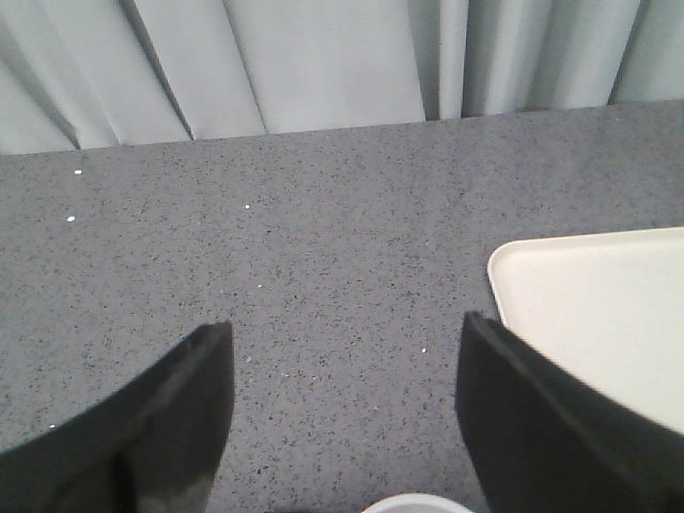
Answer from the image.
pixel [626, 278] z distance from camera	449 mm.
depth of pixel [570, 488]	74 mm.
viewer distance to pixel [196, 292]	482 mm.
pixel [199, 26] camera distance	513 mm.
